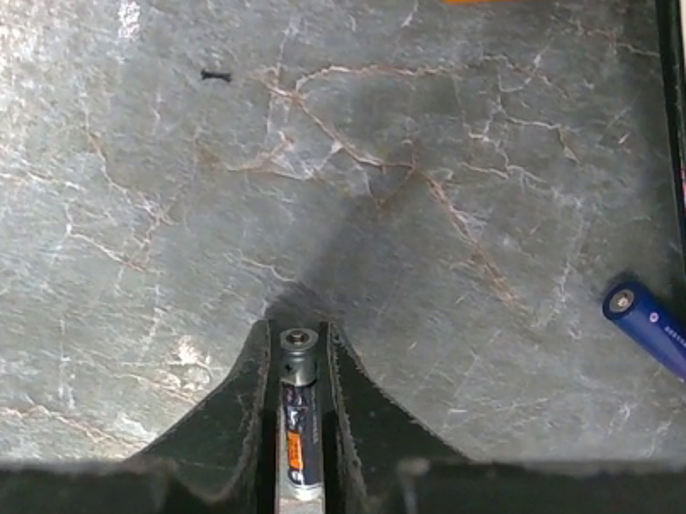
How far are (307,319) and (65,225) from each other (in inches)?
2.22

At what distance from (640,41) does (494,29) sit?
0.030 m

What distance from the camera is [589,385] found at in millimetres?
166

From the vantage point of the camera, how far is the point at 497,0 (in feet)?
0.425

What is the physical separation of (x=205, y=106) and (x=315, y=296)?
0.048 metres

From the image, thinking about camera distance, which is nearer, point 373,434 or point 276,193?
point 373,434

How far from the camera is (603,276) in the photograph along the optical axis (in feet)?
0.508

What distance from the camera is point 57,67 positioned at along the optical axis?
0.126 metres

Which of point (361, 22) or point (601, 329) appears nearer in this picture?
point (361, 22)

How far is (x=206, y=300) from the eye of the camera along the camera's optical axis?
0.484 ft

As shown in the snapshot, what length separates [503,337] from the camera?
15.9 centimetres

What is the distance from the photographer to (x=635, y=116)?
141mm

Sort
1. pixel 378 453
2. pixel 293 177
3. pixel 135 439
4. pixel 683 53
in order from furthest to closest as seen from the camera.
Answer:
pixel 135 439, pixel 293 177, pixel 683 53, pixel 378 453

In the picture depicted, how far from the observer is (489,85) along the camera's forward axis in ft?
0.445

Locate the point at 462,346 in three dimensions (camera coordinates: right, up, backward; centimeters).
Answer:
(2.8, -2.1, -15.8)

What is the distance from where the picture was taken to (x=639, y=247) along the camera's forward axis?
0.153 meters

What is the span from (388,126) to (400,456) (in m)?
0.077

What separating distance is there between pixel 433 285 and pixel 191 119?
64 mm

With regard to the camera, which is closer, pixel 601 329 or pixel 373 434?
pixel 373 434

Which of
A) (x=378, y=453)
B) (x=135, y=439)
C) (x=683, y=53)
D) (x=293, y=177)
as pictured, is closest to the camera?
(x=378, y=453)

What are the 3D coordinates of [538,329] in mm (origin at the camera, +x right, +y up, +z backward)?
(46, -17, -159)

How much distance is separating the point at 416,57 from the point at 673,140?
5.0cm

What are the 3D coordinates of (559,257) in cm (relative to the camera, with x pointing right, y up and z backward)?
(4.8, 0.0, -15.2)
